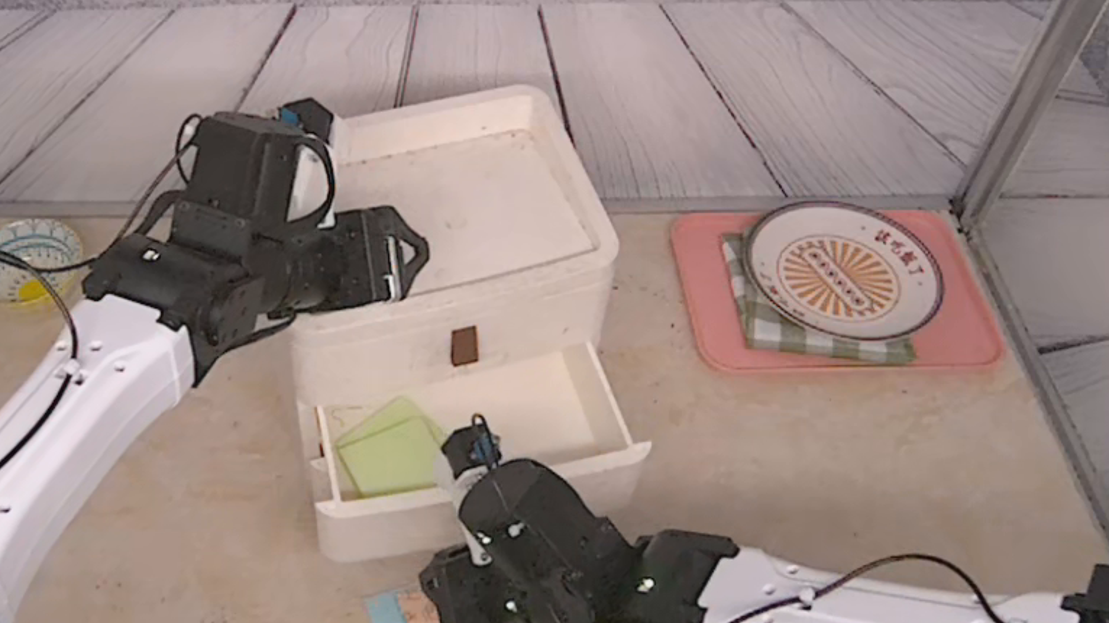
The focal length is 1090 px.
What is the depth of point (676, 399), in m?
1.077
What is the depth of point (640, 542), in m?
0.677
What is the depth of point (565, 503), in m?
0.645
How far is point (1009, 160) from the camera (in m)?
1.194
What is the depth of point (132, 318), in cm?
57.5
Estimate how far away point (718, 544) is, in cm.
61.6
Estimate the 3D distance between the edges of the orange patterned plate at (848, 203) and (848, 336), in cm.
16.6
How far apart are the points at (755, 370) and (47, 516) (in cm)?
78.5
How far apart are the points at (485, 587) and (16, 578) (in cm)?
35.1
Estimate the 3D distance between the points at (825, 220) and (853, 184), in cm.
10.9
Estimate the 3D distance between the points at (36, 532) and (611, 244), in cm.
52.0
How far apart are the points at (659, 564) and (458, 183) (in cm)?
40.7
